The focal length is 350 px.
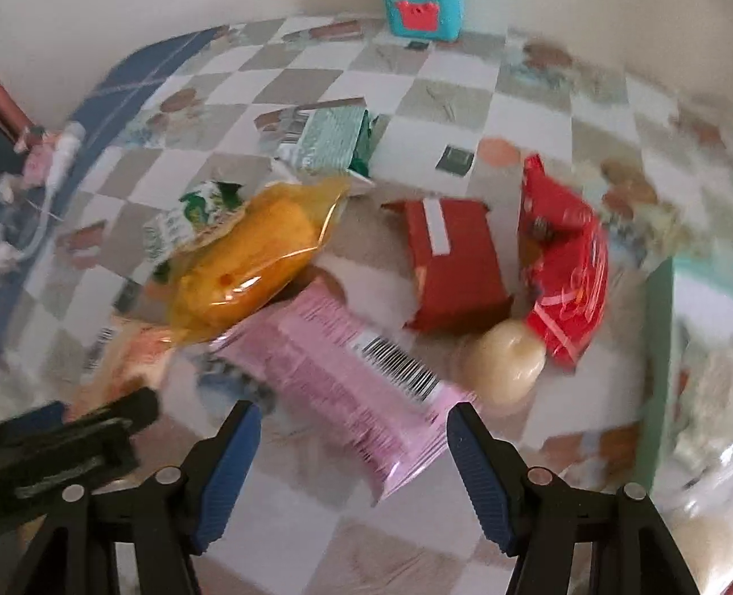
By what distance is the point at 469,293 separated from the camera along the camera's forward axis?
0.152 metres

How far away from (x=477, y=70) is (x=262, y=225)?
0.246 meters

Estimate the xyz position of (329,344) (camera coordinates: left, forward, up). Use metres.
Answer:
(0.014, 0.129, -0.017)

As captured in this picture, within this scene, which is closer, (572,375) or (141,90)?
(572,375)

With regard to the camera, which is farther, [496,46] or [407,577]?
[496,46]

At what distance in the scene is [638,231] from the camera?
178 millimetres

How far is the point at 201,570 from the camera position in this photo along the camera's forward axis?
0.134m

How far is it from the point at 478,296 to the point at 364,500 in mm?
108

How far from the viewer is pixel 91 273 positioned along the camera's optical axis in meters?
0.224

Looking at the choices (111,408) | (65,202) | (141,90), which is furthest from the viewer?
(141,90)

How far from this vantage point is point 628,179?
0.635 feet

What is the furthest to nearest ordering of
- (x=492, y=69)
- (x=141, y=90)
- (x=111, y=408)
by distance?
(x=141, y=90)
(x=492, y=69)
(x=111, y=408)

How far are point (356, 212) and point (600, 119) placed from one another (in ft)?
0.749

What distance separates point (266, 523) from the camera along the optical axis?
0.144m

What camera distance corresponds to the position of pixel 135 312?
0.662 feet

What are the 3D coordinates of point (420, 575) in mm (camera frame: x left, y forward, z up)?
(-27, 126, -131)

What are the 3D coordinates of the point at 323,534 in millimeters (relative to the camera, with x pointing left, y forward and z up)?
(20, 140, -114)

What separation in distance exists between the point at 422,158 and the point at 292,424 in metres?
0.179

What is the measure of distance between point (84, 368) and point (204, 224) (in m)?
0.145

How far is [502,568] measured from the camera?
0.122m

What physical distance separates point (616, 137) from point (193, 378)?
0.352 meters

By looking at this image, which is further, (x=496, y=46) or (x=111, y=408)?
(x=496, y=46)

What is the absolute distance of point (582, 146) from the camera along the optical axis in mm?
208
